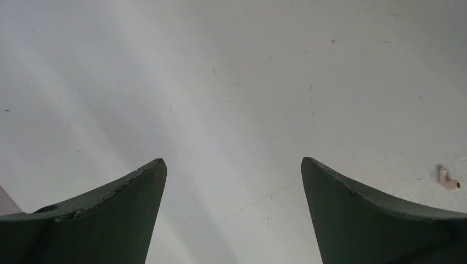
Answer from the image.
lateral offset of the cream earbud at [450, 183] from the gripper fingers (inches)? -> About 11.0 inches right.
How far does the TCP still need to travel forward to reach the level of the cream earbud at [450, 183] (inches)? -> I'd say 2.5 inches.
